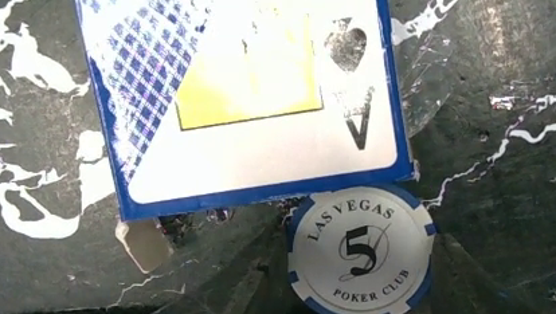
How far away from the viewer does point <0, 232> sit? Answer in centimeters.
16.3 cm
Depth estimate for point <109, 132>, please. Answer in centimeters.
13.2 cm
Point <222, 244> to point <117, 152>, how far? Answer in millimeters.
38 mm
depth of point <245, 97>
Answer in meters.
0.127 m
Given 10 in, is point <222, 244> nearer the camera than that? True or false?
true
